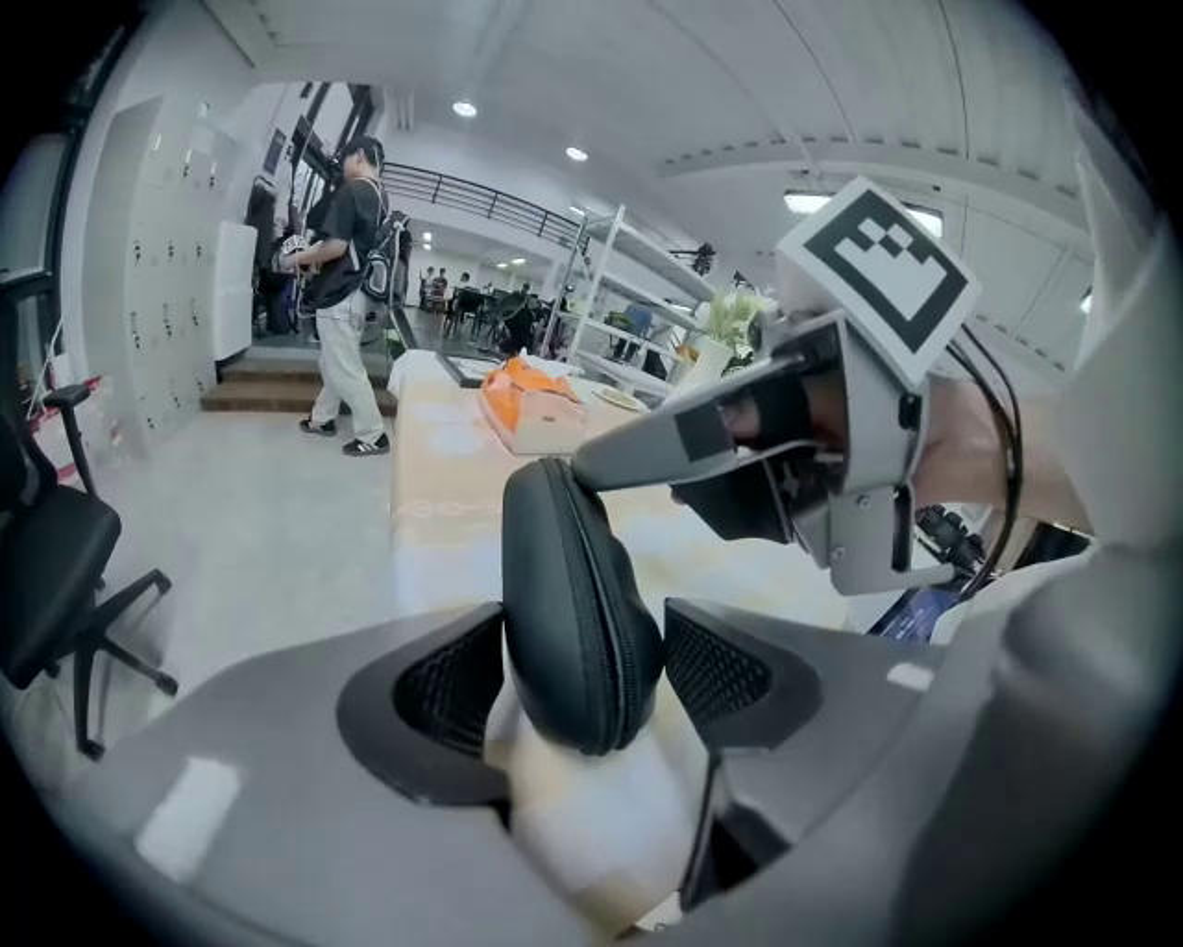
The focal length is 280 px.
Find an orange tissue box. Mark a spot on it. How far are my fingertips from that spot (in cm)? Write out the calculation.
Where the fingertips would meet: pixel (603, 597), depth: about 11.0 cm
Orange tissue box: pixel (536, 413), depth: about 28.6 cm
Ahead = object depth - fingertip depth = 28.6 - 11.0 = 17.6 cm
Right of the fingertips: about -5.8 cm
Down from the fingertips: about -11.2 cm
Distance = sqrt(ahead^2 + right^2 + down^2) = sqrt(17.6^2 + (-5.8)^2 + (-11.2)^2) = 21.7 cm
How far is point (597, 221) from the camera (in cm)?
194.1
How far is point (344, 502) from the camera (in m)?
1.02
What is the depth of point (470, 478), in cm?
23.4
